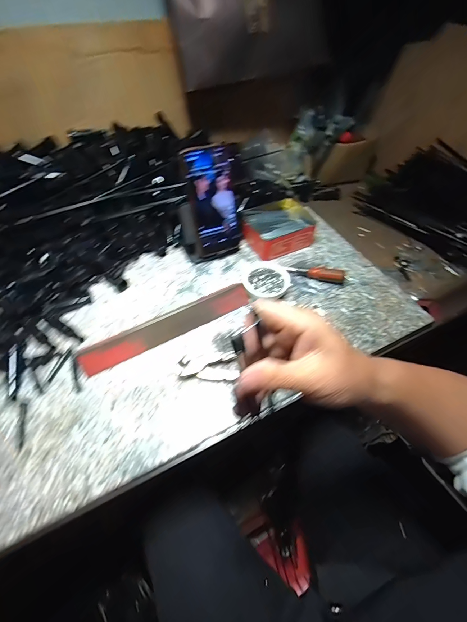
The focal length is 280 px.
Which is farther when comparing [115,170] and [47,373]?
[115,170]

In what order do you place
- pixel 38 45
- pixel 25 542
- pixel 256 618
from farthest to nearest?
pixel 38 45, pixel 256 618, pixel 25 542

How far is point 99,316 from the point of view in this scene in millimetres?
440

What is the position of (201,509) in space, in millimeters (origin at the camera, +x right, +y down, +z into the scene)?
(-51, 315, 445)

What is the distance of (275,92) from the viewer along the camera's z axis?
730 millimetres

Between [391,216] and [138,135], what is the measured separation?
56.6 centimetres

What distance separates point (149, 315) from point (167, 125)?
1.460 ft

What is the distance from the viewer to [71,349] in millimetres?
399

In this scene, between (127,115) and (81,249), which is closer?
(81,249)

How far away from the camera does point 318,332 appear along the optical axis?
20.4 centimetres

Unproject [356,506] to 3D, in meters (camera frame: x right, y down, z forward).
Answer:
(0.189, 0.301, 0.434)

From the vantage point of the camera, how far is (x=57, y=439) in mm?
333

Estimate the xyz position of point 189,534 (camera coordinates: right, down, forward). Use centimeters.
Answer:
(-6.7, 33.8, 42.6)

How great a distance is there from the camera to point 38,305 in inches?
16.91

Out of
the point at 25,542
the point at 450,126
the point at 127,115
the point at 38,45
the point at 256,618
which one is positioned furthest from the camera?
the point at 450,126

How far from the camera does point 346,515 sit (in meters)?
0.44

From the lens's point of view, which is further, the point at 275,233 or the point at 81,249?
the point at 275,233

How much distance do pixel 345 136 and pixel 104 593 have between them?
116.7 centimetres

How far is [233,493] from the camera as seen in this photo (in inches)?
18.25

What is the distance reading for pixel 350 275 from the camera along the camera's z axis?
51.0cm

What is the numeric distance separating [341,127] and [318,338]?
0.65 meters

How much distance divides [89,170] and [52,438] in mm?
452

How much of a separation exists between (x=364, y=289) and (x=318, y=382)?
349 millimetres
